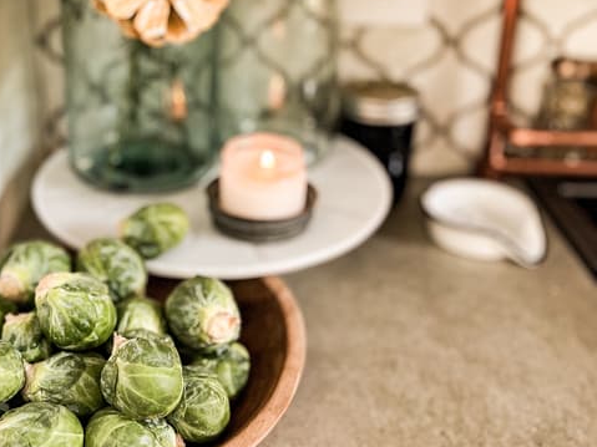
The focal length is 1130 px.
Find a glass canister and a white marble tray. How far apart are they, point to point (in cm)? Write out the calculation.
Glass canister: pixel (121, 71), depth ≈ 84.0 cm
White marble tray: pixel (211, 248), depth ≈ 78.0 cm
Difference across the image ≈ 14.2 cm
Depth difference = 84.0 − 78.0 = 6.0 cm
Straight-line distance = √(difference across the image² + depth difference²) = √(14.2² + 6.0²) = 15.4 cm
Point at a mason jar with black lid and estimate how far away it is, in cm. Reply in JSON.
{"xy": [281, 30], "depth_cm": 91.3}
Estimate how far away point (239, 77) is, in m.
0.926
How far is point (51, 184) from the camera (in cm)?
85.3
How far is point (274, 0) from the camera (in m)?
0.897
